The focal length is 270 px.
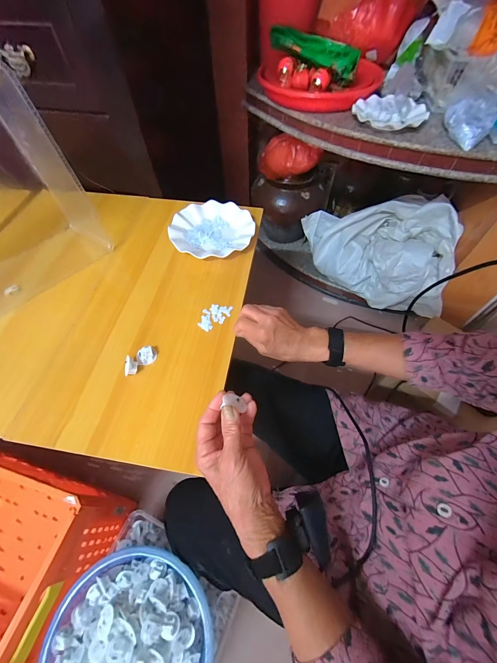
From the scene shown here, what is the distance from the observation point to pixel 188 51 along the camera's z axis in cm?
88.3

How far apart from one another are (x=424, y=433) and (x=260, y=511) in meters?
0.288

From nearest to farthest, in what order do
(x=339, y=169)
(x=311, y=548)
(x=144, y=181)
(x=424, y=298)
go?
(x=311, y=548) < (x=144, y=181) < (x=424, y=298) < (x=339, y=169)

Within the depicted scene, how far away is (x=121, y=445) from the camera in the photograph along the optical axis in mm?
383

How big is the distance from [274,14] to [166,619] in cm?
149.9

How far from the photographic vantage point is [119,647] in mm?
431

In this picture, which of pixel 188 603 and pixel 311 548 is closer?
pixel 311 548

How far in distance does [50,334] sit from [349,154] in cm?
85.8

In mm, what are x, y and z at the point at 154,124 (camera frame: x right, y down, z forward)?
(-349, -771, 1034)

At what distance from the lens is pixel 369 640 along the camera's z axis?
10.52 inches

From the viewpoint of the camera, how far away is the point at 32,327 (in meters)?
0.516

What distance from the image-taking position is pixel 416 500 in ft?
0.984

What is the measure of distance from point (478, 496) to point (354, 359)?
0.201m

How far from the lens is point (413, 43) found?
792mm

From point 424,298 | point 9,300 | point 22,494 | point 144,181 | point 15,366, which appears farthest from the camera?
point 424,298

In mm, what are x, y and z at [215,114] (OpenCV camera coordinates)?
(-120, -796, 1015)

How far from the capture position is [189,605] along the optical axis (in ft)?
1.589

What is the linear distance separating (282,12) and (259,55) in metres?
0.120

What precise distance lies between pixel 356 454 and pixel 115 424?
0.381 m

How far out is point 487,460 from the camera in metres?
0.292

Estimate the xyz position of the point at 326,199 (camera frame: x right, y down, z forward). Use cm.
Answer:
(31.9, -53.6, 111.5)

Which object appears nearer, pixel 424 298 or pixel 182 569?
pixel 182 569

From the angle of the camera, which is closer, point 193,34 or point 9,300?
point 9,300
